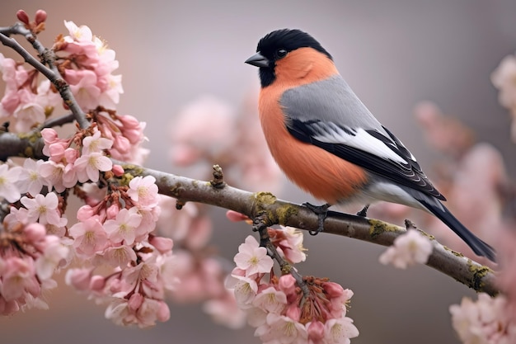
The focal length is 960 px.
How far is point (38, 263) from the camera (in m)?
0.334
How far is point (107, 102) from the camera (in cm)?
42.1
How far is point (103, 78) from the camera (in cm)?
42.0
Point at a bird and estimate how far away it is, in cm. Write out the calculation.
Position in the image: (336, 135)
Edge pixels: (255, 54), (492, 259)
Span in the image = sqrt((492 - 255)^2 + (259 - 54)^2) = 313 px
True span: about 14.8 cm
Depth = focal length * true span / span in the image = 960 * 14.8 / 313 = 45.4 cm
